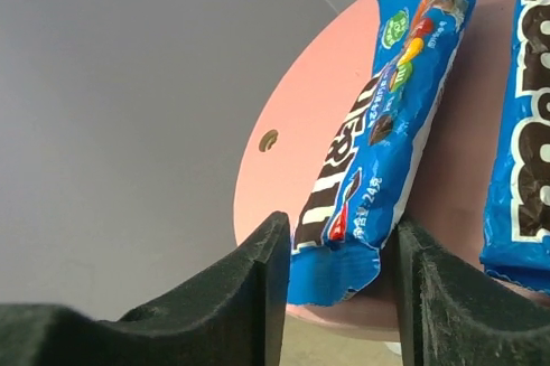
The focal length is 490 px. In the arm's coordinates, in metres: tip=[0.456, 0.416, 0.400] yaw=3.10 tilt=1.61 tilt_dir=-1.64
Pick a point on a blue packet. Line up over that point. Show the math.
Blue packet: pixel (352, 213)
Spot straight below the gripper: (341, 221)
Error right in the image ~ 0.011 m
Error up in the image ~ -0.008 m
Image right, in the arm's axes = (cos(yaw), sin(yaw)) = (cos(3.10), sin(3.10)) = (-0.999, 0.042)
Image up, in the arm's axes = (-sin(yaw), cos(yaw)) = (-0.042, -0.999)
Move = error right * image right + error up * image up = 0.011 * (-0.999, 0.042) + (-0.008) * (-0.042, -0.999) = (-0.011, 0.008) m
New position = tip + move = (0.456, 0.416) + (-0.011, 0.008) = (0.445, 0.424) m
Length of the move = sqrt((-0.011)**2 + 0.008**2) = 0.014 m
Lined up before the move (within 0.02 m)? 0.014 < 0.02, so yes
